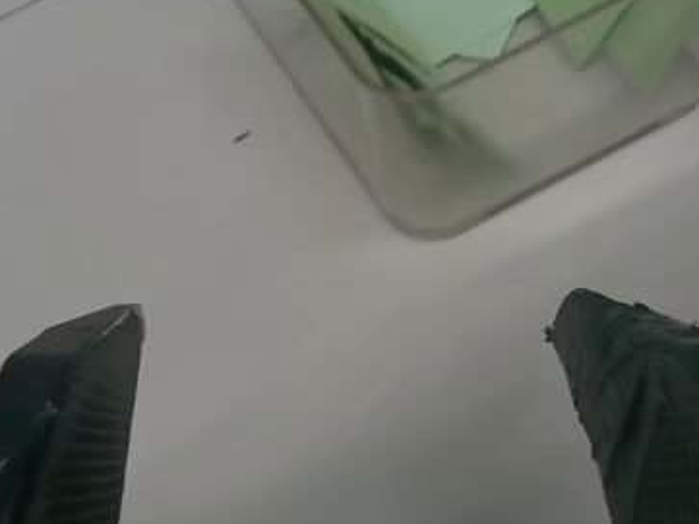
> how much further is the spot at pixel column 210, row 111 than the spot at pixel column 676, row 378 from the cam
It's 15.2 cm deeper.
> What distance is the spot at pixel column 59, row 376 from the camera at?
7.1 cm.
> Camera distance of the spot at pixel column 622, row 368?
8.6 cm from the camera.
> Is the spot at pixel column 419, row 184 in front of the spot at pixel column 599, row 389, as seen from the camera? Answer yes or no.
No
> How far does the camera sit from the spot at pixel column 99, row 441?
Somewhere near 7.7 cm.
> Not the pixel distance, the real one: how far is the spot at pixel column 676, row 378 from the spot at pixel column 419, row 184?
I'd say 12.8 cm.
